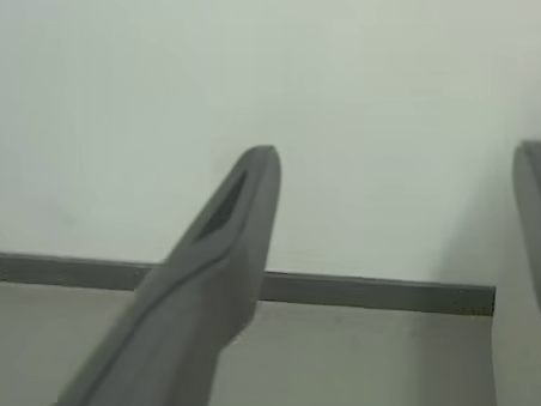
1. Tell me how far into the scene the spot at (x=321, y=11) sits, measured from the camera. Give it in mm. Roughly is fine. Write numbers in words.
Four hundred eleven millimetres.
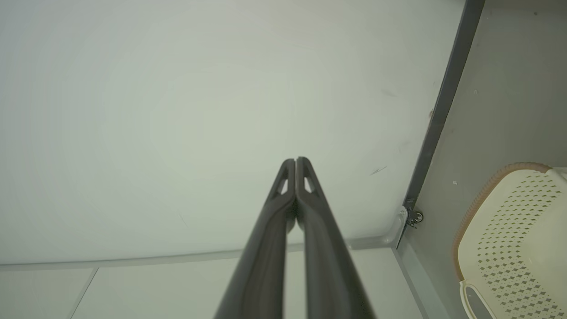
2. Tell me how far into the scene the spot at (x=519, y=280) sits, measured from the camera. Give it in mm. Roughly is fine. Write numbers in words.
Four hundred millimetres.
